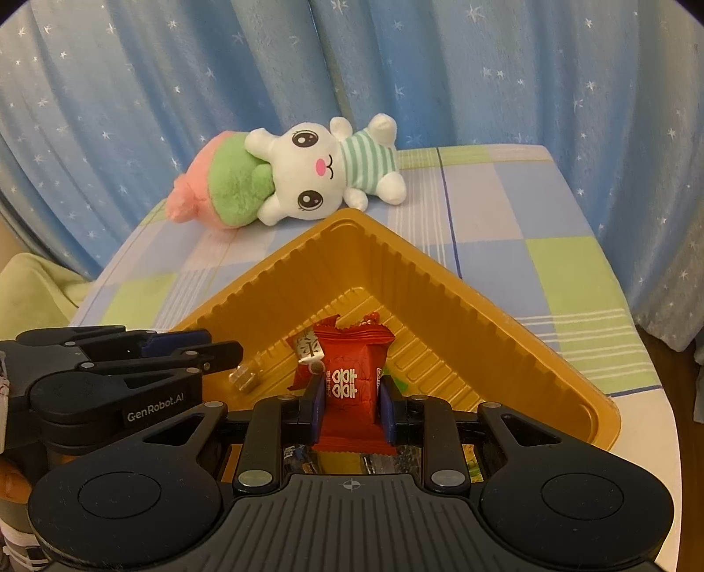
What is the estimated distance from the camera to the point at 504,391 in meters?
0.193

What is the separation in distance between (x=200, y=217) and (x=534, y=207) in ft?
1.357

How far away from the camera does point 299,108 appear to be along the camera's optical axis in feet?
1.514

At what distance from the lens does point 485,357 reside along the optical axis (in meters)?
0.196

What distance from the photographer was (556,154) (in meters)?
0.512

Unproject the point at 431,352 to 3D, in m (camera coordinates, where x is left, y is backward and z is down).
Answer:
(-0.063, -0.249, 0.037)

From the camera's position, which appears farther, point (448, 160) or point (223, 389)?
point (448, 160)

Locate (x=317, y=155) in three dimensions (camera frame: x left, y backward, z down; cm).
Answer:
(3.7, -34.6, -16.9)

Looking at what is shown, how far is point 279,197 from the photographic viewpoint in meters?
0.379

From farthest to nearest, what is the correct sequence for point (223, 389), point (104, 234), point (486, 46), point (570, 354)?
point (104, 234), point (486, 46), point (223, 389), point (570, 354)

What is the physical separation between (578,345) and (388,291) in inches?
6.51

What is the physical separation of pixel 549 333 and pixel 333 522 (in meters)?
0.246

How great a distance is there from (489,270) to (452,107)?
0.347 m

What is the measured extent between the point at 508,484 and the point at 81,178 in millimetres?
1069

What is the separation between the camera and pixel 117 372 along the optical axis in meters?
0.124

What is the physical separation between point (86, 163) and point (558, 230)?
102.8cm

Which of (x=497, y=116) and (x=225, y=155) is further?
(x=497, y=116)

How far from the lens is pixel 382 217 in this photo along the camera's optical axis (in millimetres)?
380

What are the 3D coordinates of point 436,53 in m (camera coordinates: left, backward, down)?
(-0.137, -0.403, -0.403)

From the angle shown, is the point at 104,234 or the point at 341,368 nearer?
the point at 341,368

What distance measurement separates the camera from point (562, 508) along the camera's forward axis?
0.042m

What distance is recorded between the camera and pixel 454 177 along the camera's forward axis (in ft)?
1.299

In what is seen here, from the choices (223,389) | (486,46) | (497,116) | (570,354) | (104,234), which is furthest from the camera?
(104,234)
